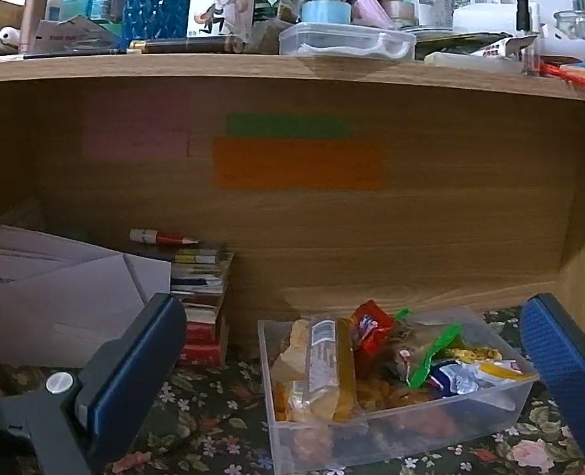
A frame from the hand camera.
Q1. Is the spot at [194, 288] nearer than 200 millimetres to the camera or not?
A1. No

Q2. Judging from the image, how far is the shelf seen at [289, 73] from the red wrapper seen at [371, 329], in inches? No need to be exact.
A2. Around 10 inches.

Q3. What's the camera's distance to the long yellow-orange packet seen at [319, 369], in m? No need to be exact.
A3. The depth is 0.31 metres.

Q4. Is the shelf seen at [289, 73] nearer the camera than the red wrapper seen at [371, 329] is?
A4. Yes

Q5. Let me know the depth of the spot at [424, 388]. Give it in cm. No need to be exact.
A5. Roughly 35 centimetres.

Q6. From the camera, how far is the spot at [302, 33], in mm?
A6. It's roughly 226 millimetres from the lens.

